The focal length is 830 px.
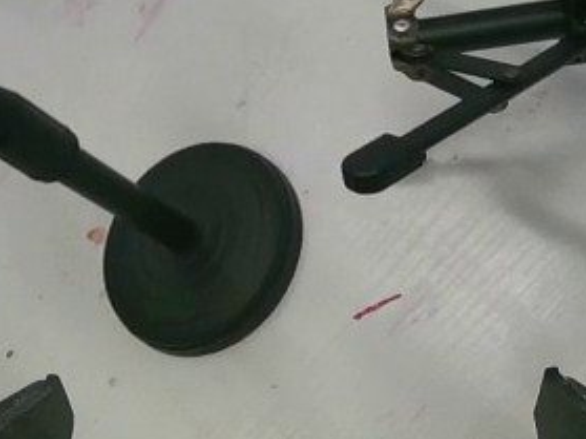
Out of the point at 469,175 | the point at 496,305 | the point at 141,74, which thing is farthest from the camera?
the point at 141,74

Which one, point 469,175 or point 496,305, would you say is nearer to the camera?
point 496,305

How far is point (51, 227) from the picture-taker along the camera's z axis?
0.480m

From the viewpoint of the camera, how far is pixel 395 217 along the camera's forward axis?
0.377m

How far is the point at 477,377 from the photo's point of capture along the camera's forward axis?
0.331m

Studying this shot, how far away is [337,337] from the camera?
368mm

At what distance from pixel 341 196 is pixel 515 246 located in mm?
90

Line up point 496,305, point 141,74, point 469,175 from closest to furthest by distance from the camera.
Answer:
point 496,305, point 469,175, point 141,74

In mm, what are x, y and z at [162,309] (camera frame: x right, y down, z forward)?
(-63, 44, 403)

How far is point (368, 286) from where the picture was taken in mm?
370

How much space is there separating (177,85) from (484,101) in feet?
0.839

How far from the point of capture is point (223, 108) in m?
0.452

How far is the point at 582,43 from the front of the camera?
0.272 metres

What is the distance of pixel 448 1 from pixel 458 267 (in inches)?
5.47

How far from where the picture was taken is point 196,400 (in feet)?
1.280

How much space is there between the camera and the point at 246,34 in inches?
18.27

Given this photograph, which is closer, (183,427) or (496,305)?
(496,305)

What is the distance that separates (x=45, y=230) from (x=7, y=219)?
0.111 feet

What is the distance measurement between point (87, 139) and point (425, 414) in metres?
0.267

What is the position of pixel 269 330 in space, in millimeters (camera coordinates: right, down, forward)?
(-10, 53, 385)

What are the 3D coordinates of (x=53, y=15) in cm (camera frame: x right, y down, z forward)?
(-15.3, -13.0, 55.0)

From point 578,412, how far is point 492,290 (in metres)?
0.224

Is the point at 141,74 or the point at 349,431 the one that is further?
the point at 141,74
